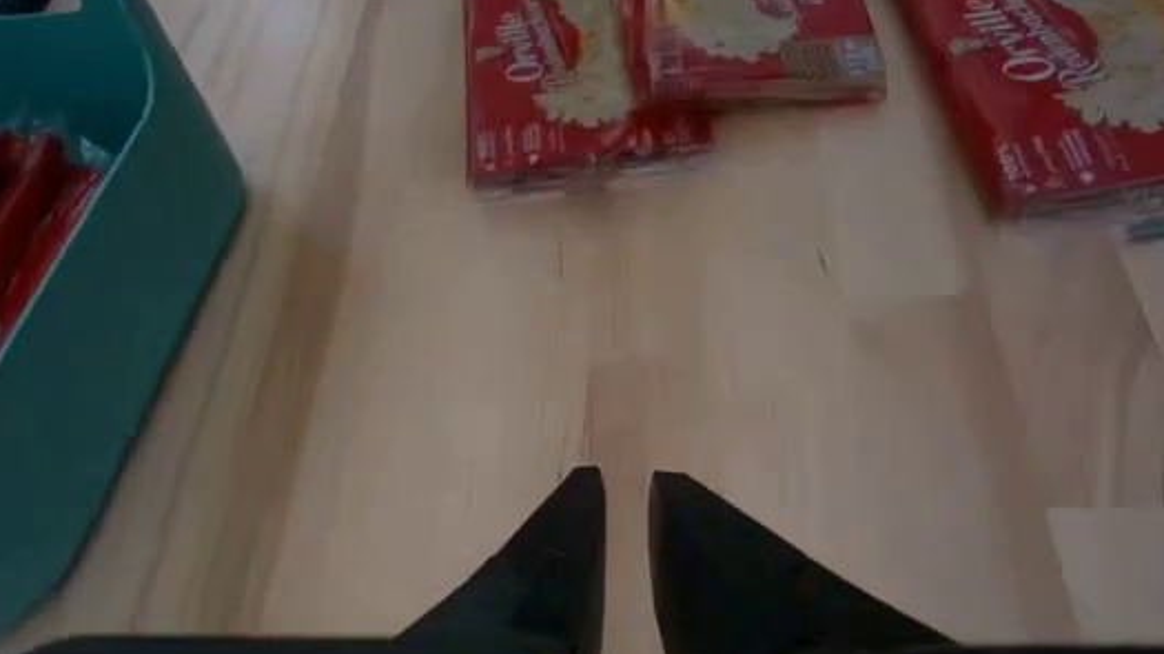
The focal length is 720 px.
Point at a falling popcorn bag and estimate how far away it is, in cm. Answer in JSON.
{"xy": [1105, 74], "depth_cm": 26.3}
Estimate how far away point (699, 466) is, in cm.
23.7
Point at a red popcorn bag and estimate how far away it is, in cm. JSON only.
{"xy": [746, 38], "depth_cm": 30.3}
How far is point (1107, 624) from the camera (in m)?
0.194
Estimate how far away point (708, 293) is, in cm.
26.8
